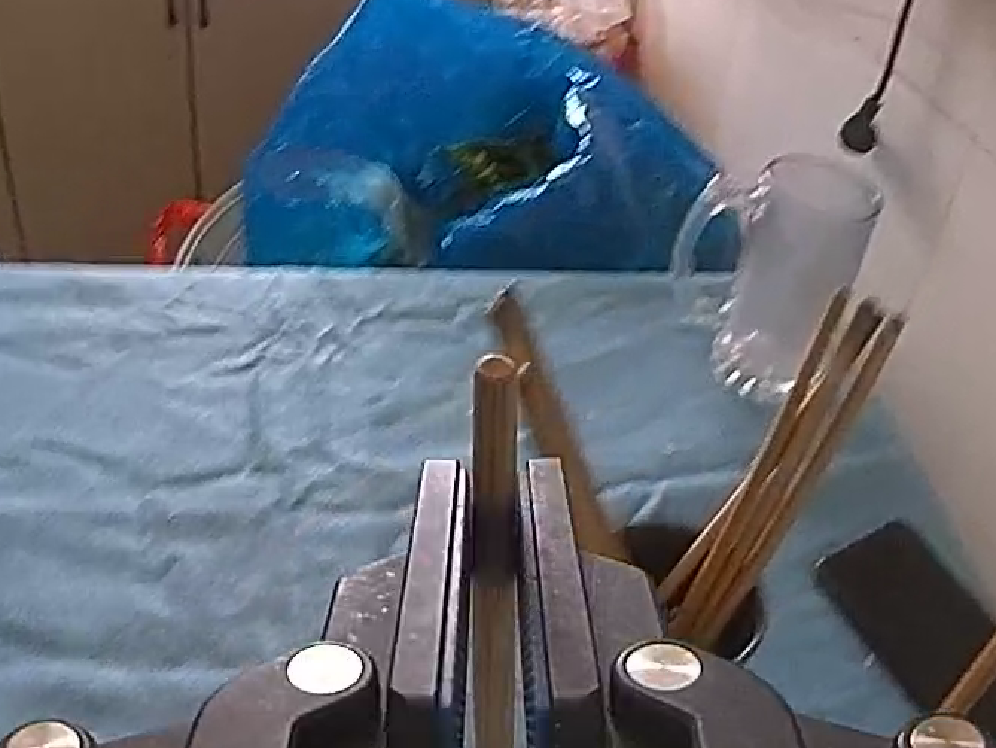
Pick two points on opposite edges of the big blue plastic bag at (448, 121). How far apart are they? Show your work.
Actual size ≈ 38.6 cm
Edges: (281, 116), (680, 129)
Apparent size = √((680 - 281)² + (129 - 116)²) = 399 px
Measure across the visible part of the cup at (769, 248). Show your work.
Actual size ≈ 15.1 cm
Edges: (711, 347), (824, 158)
Apparent size = √((824 - 711)² + (347 - 158)²) = 220 px
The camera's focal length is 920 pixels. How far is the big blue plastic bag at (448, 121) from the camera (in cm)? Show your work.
Distance = focal length · actual size / apparent size = 920 · 38.6 / 399 = 89.0 cm
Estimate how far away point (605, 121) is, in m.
0.794
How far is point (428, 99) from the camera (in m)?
0.885
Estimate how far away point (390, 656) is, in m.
0.084
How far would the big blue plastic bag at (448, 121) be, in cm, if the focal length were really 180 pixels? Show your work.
Distance = focal length · actual size / apparent size = 180 · 38.6 / 399 = 17.4 cm
